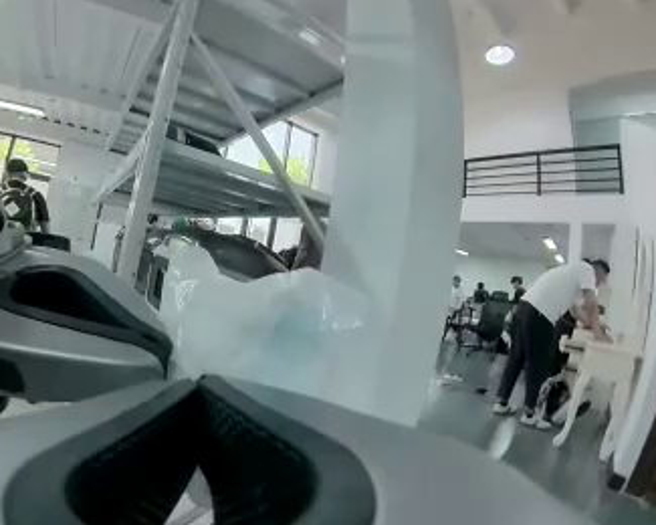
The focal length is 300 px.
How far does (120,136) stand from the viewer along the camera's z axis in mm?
1488

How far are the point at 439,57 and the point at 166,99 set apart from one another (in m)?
0.67

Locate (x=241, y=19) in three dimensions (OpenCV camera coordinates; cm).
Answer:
(-18.2, -65.5, 65.8)

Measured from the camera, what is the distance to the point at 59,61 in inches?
76.67

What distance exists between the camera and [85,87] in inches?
100.36

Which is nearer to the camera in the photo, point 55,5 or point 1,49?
point 55,5

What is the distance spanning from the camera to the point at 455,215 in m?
0.76

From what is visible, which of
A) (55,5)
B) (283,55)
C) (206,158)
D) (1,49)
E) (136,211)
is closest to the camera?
(136,211)

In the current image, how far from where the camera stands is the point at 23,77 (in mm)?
1976

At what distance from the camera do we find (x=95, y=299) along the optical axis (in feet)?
0.39

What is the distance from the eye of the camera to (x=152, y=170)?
1.569 feet

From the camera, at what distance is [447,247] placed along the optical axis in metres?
0.74

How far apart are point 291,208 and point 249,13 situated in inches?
25.15

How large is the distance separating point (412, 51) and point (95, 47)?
3.03m

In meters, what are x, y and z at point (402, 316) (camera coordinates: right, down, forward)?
(0.149, 0.105, 0.639)

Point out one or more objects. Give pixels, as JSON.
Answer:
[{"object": "bag", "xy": [259, 316]}]

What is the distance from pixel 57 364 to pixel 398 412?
737 mm

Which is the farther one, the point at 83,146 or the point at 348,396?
the point at 83,146
